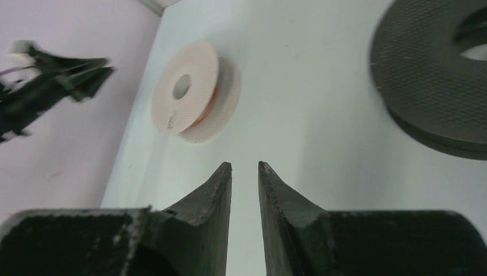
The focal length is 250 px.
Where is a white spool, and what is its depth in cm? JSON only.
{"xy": [197, 93], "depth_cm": 44.8}
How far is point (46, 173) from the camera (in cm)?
65.2
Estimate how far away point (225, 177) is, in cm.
11.6
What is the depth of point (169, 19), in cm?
77.6
